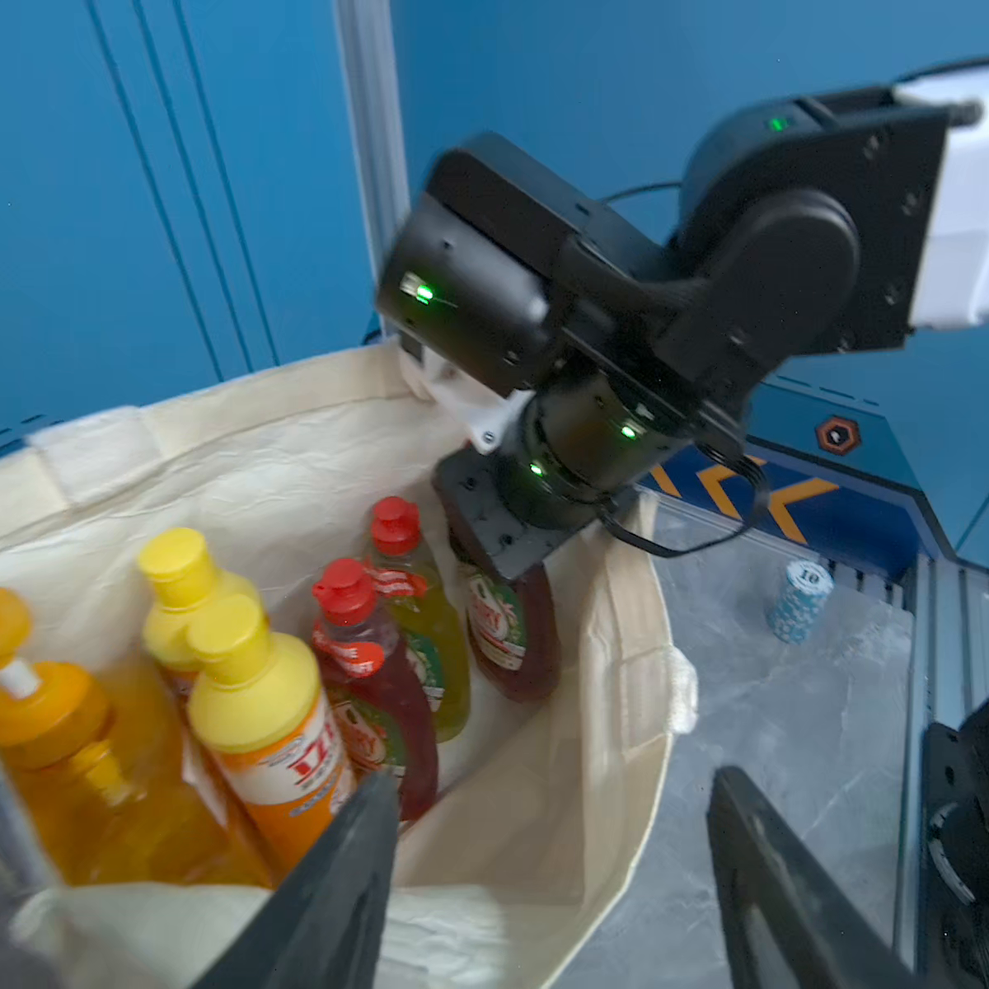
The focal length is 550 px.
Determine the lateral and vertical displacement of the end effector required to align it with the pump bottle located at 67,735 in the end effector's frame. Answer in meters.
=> Left 0.191 meters, down 0.091 meters
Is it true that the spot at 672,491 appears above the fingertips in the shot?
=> Yes
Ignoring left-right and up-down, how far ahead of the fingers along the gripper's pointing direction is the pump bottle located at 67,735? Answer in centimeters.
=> 8.9 centimeters
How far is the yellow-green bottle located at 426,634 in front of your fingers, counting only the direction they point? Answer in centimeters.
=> 22.4 centimeters
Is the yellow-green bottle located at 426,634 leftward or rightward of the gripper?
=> Left
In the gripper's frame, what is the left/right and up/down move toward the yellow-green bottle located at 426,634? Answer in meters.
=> Left 0.088 meters, down 0.160 meters
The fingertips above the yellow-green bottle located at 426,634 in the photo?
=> No
